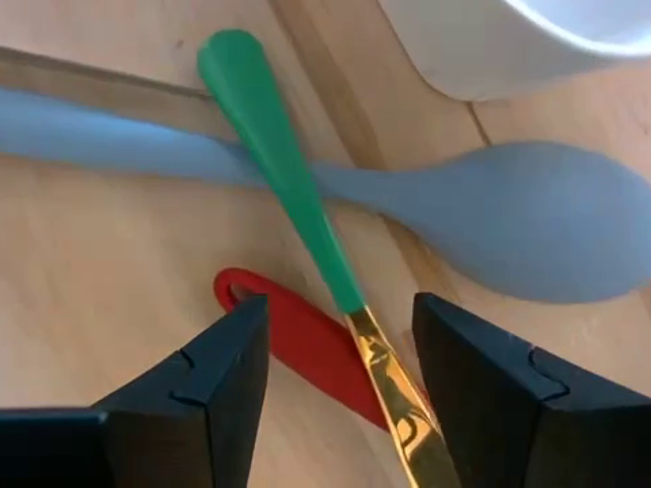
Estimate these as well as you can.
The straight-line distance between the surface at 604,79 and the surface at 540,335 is 9.2 centimetres.
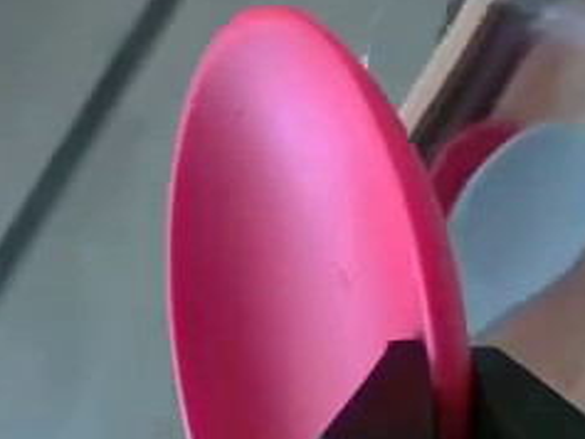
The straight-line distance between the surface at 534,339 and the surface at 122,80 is 146.5 centimetres.
